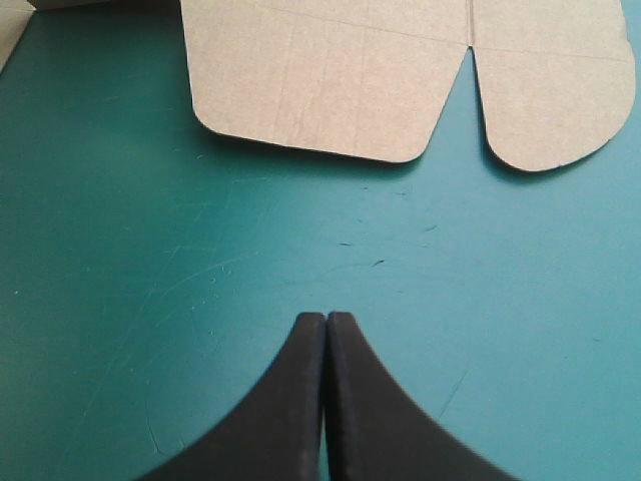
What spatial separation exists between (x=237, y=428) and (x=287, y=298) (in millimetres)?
159

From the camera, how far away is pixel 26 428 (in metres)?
0.204

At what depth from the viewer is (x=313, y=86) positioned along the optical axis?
0.924 feet

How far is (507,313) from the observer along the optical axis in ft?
0.752

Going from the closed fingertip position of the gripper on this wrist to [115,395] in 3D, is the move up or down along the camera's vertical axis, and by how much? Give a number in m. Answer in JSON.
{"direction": "down", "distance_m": 0.043}

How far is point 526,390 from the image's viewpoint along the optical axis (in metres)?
0.214

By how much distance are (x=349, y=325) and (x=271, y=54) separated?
219 mm

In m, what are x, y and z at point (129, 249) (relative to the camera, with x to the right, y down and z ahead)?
(-0.092, 0.015, 0.241)

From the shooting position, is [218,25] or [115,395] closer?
[115,395]

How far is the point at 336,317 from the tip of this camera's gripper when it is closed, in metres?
0.013

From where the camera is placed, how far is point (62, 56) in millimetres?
295

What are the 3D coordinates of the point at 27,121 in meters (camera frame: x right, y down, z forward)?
(-0.160, -0.052, 0.274)

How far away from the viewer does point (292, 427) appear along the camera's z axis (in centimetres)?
7.2

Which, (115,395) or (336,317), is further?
(115,395)

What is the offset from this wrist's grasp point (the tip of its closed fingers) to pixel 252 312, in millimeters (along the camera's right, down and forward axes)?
(-32, 12, 105)

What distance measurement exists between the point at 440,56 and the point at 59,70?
223 millimetres

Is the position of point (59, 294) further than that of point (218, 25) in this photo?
No

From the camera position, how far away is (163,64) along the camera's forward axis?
29.3 cm

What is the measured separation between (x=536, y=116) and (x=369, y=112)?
0.094m

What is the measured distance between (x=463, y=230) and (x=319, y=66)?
0.125 metres

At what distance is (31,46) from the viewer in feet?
0.978

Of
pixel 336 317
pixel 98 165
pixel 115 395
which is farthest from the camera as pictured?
pixel 98 165

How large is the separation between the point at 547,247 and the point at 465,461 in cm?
20.4

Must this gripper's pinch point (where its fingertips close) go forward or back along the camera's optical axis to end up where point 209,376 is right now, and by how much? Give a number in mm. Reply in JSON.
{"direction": "forward", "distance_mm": 92}

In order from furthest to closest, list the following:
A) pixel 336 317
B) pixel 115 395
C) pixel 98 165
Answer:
pixel 98 165 → pixel 115 395 → pixel 336 317

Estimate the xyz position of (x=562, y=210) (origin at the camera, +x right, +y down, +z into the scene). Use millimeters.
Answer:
(124, -3, 254)

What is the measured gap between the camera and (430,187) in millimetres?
259
